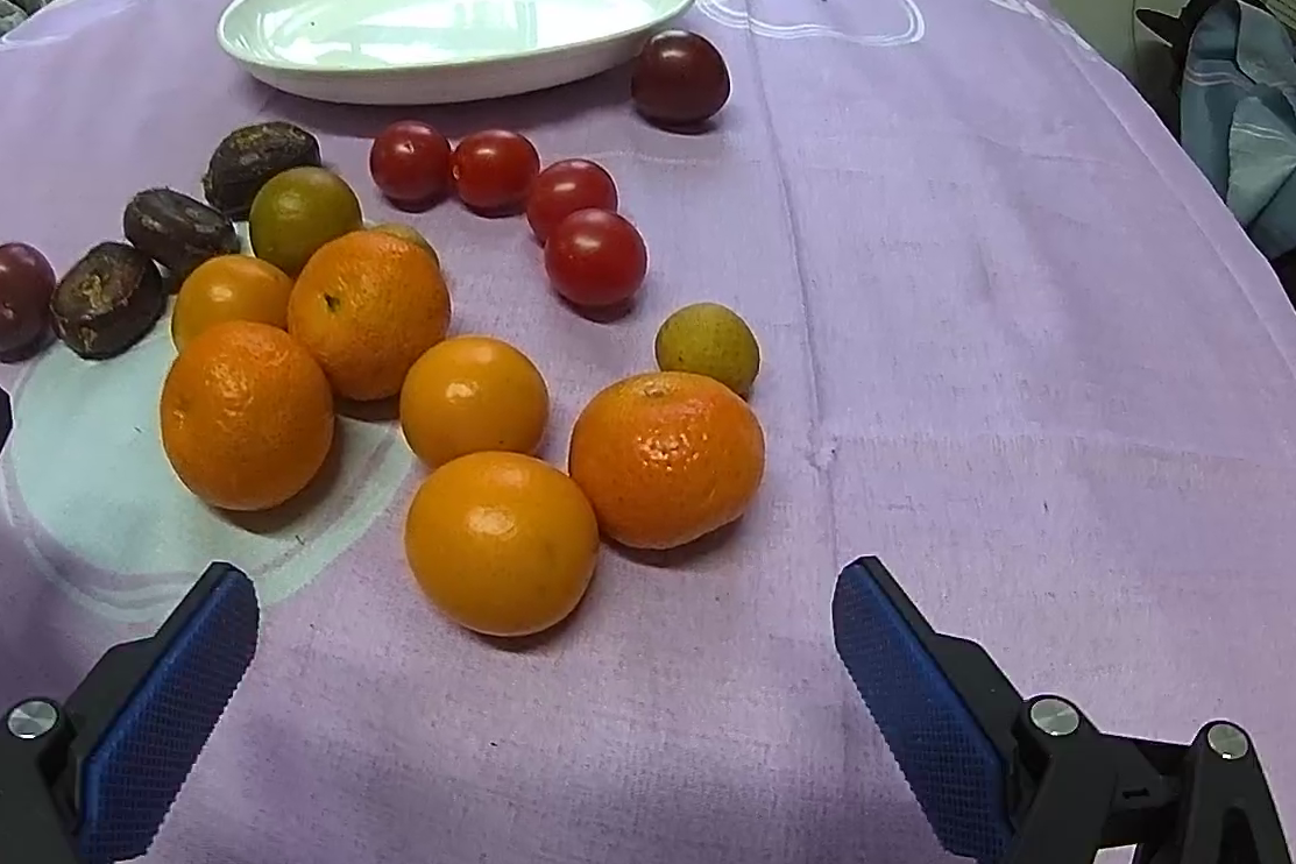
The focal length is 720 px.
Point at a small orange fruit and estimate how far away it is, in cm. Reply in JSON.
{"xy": [496, 530], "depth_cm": 13.2}
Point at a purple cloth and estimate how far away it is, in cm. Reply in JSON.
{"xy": [645, 845], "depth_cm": 11.5}
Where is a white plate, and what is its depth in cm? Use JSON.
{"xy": [444, 15], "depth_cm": 37.6}
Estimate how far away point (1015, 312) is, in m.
0.20
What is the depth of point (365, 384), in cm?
17.7
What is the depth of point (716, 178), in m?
0.27
